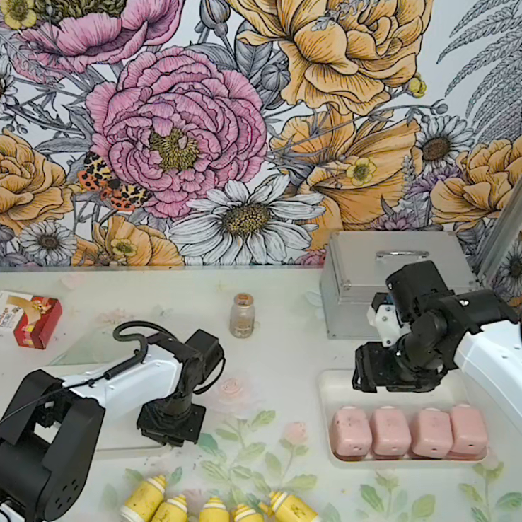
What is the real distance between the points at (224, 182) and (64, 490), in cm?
74.2
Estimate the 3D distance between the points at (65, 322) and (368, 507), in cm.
70.2
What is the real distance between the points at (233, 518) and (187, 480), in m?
0.14
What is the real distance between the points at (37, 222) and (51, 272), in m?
0.14
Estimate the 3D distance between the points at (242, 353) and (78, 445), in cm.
61.8
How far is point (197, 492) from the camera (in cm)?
90.5
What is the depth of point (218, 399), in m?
1.02
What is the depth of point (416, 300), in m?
0.66
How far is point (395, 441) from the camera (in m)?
0.89
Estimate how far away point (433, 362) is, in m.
0.67
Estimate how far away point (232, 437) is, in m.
0.97
